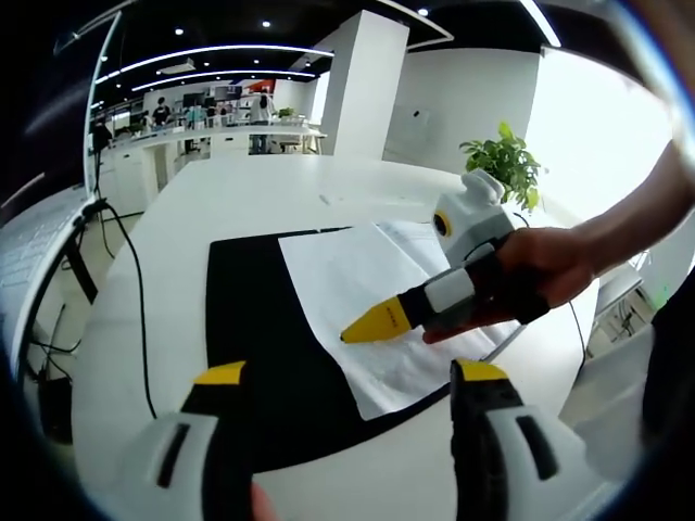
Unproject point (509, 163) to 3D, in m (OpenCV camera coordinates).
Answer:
(0.610, -0.372, 0.662)

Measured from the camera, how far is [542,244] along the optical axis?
0.138m

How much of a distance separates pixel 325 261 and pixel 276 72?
24.954 ft

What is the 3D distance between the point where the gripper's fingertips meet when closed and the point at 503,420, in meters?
0.082

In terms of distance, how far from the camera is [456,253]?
7.56 inches

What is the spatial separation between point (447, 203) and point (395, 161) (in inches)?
143.19

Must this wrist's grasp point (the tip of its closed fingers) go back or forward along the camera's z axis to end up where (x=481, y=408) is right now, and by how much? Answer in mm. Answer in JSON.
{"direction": "back", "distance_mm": 57}

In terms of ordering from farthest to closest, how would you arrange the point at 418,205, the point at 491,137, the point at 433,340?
the point at 491,137 → the point at 418,205 → the point at 433,340

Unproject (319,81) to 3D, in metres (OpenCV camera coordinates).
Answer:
(-0.899, -5.233, 5.169)

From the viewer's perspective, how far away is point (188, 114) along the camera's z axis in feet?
11.251

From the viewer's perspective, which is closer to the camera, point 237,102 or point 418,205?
point 418,205

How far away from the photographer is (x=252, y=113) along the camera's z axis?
345.0cm

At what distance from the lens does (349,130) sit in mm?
2541

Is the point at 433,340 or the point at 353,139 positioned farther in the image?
the point at 353,139

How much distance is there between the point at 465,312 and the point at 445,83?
3519mm

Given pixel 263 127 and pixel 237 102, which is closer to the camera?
pixel 263 127

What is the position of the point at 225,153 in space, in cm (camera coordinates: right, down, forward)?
(-122.0, -104.3, 181.6)

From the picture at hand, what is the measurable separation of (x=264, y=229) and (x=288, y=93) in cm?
741.8

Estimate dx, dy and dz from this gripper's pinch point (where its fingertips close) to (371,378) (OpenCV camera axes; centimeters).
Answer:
(1.6, 4.9, 7.3)

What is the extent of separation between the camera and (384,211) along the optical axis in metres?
0.525

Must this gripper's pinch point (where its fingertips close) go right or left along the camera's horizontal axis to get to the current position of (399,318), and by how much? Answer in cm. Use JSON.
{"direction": "right", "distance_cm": 3.4}

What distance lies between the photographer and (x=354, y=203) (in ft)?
1.746

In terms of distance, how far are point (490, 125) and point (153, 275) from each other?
308.7cm

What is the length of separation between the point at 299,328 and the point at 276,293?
5.7cm

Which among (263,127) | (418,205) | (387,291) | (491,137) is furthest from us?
(263,127)

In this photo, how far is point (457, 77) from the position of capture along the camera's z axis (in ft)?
6.899

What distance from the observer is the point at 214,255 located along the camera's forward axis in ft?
0.962
